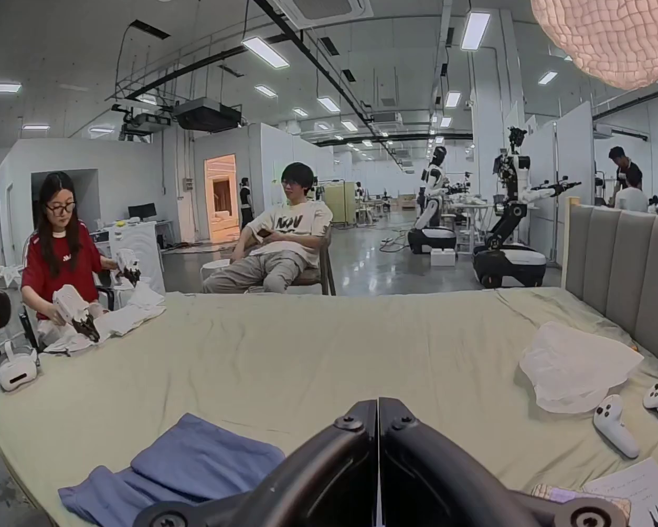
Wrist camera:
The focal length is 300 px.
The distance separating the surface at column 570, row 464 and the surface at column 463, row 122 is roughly 807.0 cm.
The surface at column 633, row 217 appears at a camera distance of 51.7 cm.
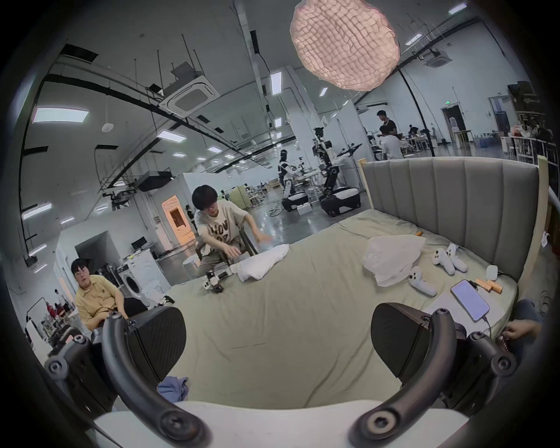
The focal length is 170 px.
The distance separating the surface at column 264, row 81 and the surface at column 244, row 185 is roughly 462.7 cm.
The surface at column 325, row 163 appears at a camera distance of 269.6 cm.
